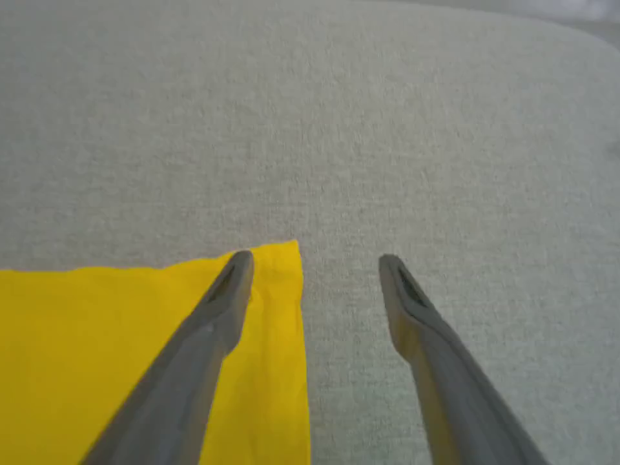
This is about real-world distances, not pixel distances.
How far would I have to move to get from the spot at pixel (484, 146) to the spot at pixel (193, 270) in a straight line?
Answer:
Roughly 180 millimeters
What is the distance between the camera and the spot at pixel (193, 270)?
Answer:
Roughly 144 millimeters
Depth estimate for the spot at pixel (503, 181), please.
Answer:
Roughly 185 millimeters
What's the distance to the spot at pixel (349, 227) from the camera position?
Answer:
Roughly 162 millimeters
